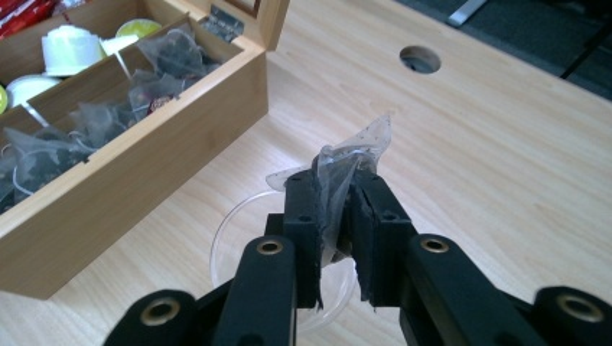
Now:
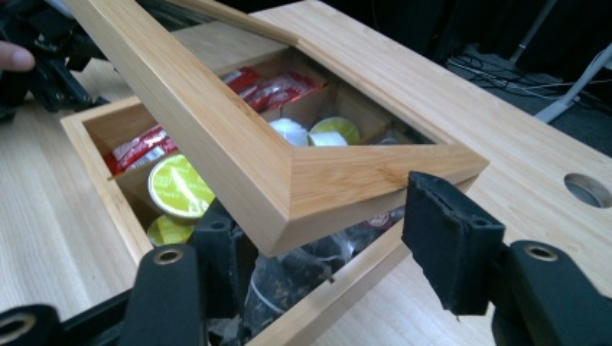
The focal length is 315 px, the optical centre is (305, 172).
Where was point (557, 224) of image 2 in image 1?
[383, 93]
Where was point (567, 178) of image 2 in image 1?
[407, 51]
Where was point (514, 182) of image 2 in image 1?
[351, 62]
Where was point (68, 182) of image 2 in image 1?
out of view
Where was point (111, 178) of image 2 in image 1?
out of view
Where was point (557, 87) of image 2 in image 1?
out of view
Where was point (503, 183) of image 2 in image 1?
[338, 65]
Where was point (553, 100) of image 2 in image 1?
out of view
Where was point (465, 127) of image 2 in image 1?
[312, 17]
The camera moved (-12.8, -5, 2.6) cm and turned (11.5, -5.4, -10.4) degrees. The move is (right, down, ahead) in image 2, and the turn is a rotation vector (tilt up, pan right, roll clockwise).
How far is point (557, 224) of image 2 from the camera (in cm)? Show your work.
Match in image 1: (383, 93)
Lens distortion: small
With the camera's turn undone = (383, 93) rotated by (-11.5, 5.4, 10.4) degrees = (420, 174)
Shift in x = 420 − 557 = -137 px
Pixels from centre = 420 − 305 = 115 px
Depth = (focal length × move right − pixels from centre × move ahead) ÷ shift = (315 × (-12.8) − 115 × 2.6) ÷ (-137) = (-4032 − 299) ÷ (-137) = -4331 ÷ (-137) = 31.6 cm
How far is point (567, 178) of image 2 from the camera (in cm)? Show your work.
Match in image 1: (407, 51)
Lens distortion: small
With the camera's turn undone = (407, 51) rotated by (-11.5, 5.4, 10.4) degrees = (449, 138)
Shift in x = 449 − 567 = -118 px
Pixels from centre = 449 − 305 = 144 px
Depth = (focal length × move right − pixels from centre × move ahead) ÷ shift = (315 × (-12.8) − 144 × 2.6) ÷ (-118) = (-4032 − 374.4) ÷ (-118) = -4406.4 ÷ (-118) = 37.3 cm
